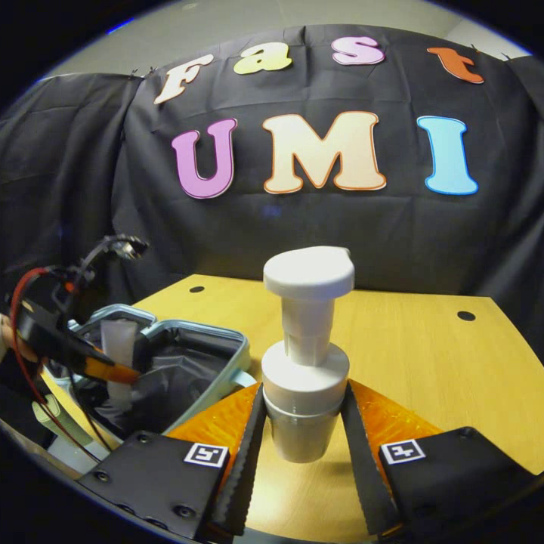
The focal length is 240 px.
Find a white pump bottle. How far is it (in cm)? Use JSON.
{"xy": [307, 274], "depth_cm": 8.4}
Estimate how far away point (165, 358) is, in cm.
41.0
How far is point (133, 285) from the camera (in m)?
0.911
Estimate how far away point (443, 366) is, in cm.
39.5
